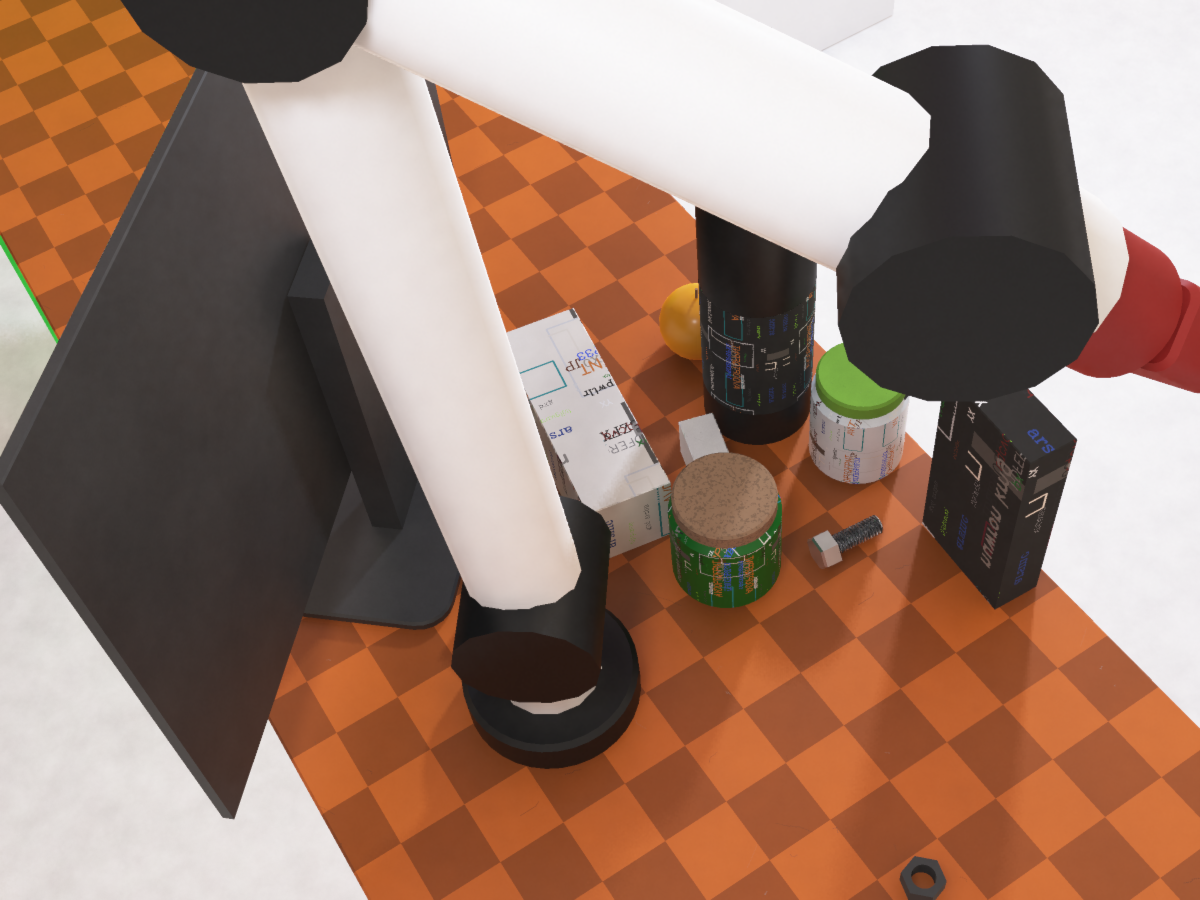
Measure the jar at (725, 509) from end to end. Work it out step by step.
Real size ≈ 11.7 cm
Edges: (725, 452), (725, 607)
Size in the image = 607 - 452 = 155 px
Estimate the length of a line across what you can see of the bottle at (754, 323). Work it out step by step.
Real size ≈ 8.5 cm
Edges: (700, 326), (814, 321)
Size in the image = √((814 - 700)² + (326 - 321)²) = 114 px
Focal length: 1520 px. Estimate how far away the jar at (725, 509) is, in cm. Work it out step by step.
Distance from the camera = focal length × real size / size in the image = 1520 × 11.7 / 155 = 114.7 cm
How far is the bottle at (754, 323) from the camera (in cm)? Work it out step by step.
Distance from the camera = focal length × real size / size in the image = 1520 × 8.5 / 114 = 113.3 cm
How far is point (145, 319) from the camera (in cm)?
80.0
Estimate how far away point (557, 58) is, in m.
0.564
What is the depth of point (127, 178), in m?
1.484
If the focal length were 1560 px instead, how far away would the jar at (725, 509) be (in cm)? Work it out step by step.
Distance from the camera = focal length × real size / size in the image = 1560 × 11.7 / 155 = 117.8 cm
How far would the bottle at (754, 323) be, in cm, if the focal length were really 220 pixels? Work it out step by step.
Distance from the camera = focal length × real size / size in the image = 220 × 8.5 / 114 = 16.4 cm
